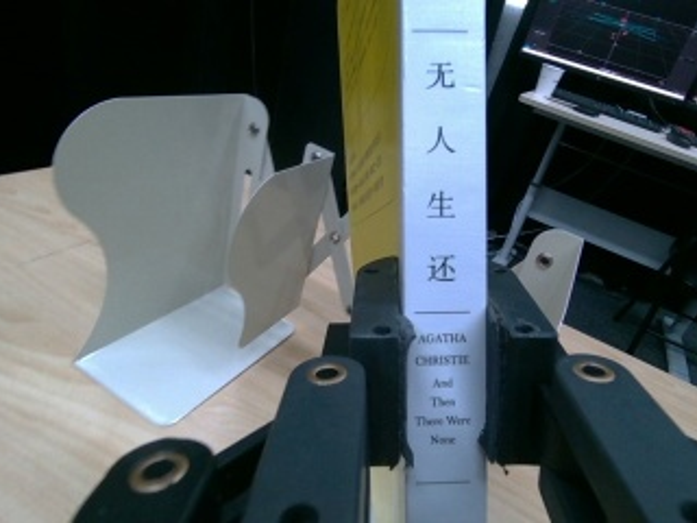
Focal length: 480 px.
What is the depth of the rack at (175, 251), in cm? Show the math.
Real size ≈ 19.8 cm
Edge pixels: (187, 96), (224, 385)
Size in the image = √((224 - 187)² + (385 - 96)²) = 291 px
Depth = focal length · real size / size in the image = 480 · 19.8 / 291 = 32.7 cm
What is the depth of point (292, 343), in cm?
38.6
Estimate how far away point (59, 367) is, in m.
0.309
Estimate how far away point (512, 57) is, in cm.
187.5
